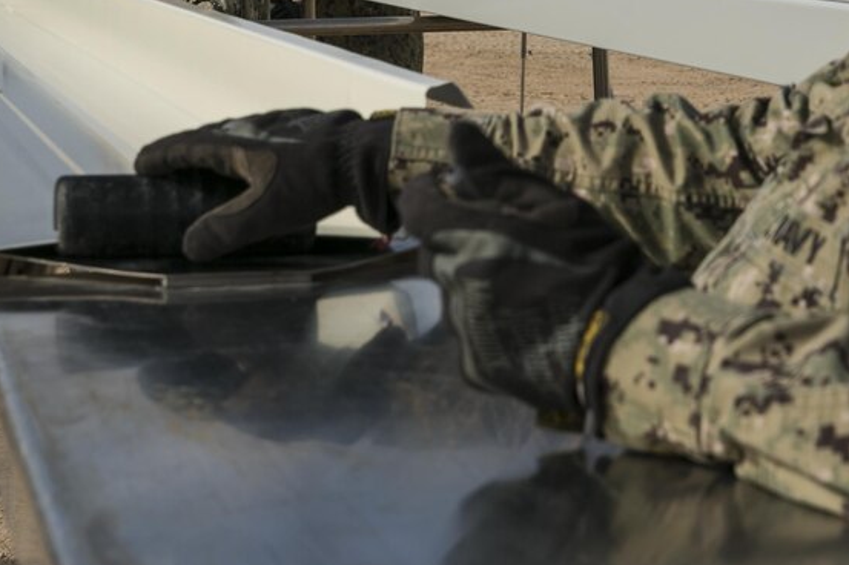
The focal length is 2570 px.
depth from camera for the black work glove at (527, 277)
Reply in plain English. The depth of the black work glove at (527, 277) is 137.3 centimeters.
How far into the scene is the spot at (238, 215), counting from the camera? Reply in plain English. From where the picture was taken, the spot at (238, 215) is about 163.4 centimeters away.
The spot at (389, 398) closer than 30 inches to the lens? No.
